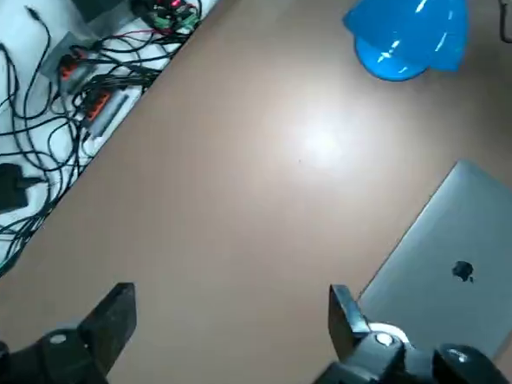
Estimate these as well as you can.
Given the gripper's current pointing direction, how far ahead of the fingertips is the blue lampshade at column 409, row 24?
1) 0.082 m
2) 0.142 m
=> 2)
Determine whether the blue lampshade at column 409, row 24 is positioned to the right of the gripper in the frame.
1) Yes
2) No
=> 1)
